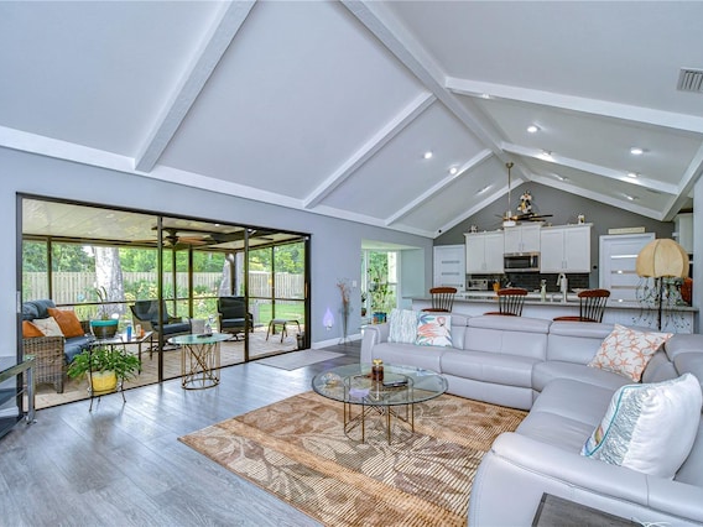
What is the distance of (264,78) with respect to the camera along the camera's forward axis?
3.61 meters

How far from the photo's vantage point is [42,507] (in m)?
2.07

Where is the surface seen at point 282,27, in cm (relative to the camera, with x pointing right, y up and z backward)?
(-60, 208, -318)

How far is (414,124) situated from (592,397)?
4.00m

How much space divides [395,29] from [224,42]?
151 centimetres

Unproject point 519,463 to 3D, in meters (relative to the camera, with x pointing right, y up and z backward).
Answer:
(0.64, -0.76, -1.35)

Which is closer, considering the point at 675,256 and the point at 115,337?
the point at 675,256

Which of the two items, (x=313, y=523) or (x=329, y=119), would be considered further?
(x=329, y=119)

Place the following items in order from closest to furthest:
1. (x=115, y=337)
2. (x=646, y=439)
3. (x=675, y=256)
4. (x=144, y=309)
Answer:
(x=646, y=439)
(x=675, y=256)
(x=115, y=337)
(x=144, y=309)

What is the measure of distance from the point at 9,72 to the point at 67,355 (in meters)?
2.90

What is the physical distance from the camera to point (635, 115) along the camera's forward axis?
3.13 metres

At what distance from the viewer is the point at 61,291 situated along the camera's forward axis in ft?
13.9

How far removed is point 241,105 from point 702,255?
201 inches

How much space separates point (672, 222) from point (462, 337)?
19.0 feet

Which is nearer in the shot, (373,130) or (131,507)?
(131,507)

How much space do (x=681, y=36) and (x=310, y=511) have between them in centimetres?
357

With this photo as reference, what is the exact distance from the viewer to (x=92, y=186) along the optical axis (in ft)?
12.7

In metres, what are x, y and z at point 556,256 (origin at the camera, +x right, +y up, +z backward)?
(4.44, 0.15, -7.57)

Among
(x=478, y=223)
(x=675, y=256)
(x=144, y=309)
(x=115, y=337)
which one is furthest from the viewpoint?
(x=478, y=223)

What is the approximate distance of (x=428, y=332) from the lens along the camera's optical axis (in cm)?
417

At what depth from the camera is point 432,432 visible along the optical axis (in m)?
2.88

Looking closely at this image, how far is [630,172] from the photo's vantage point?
491cm

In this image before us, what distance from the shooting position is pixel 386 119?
4774 millimetres
